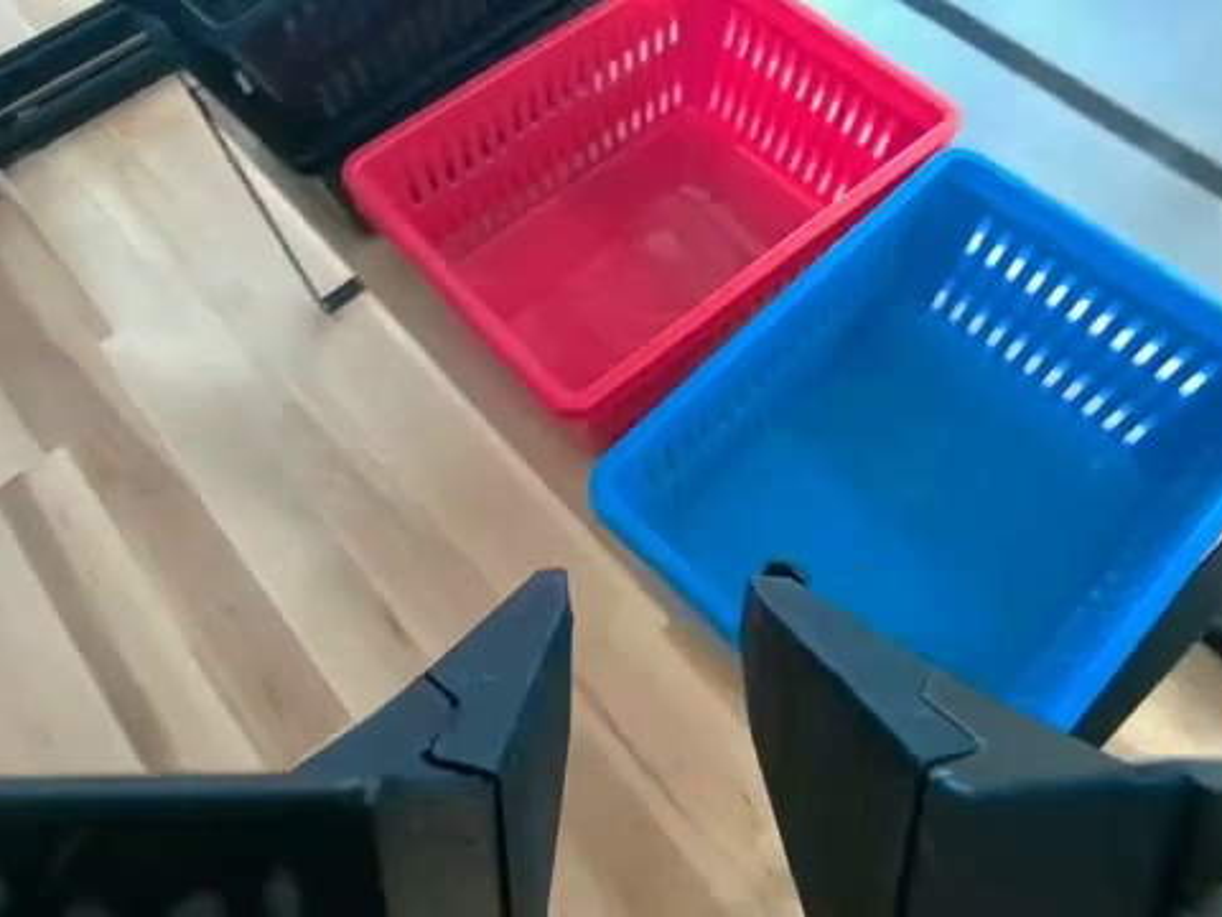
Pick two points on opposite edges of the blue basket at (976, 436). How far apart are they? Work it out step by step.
True span ≈ 13.7 cm
Opposite edges: (795, 280), (1187, 640)
Span in pixels = √((1187 - 795)² + (640 - 280)²) = 532 px
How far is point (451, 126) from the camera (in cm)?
26.1
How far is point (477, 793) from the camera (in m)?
0.053
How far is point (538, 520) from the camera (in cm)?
42.5
